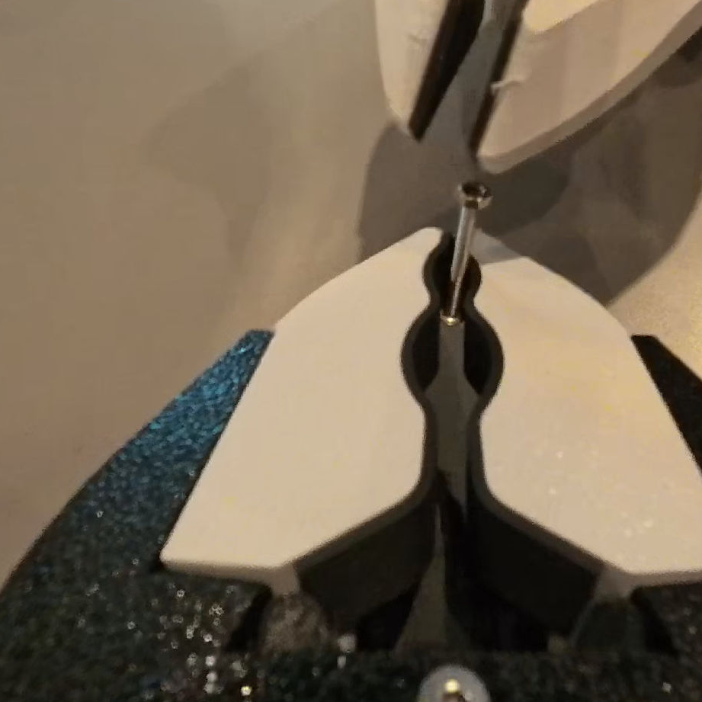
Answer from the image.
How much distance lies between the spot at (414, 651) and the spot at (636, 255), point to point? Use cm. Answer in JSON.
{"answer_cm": 11.1}
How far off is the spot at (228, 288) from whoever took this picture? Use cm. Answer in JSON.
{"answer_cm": 19.4}
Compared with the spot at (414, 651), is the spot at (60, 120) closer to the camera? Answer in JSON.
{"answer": false}
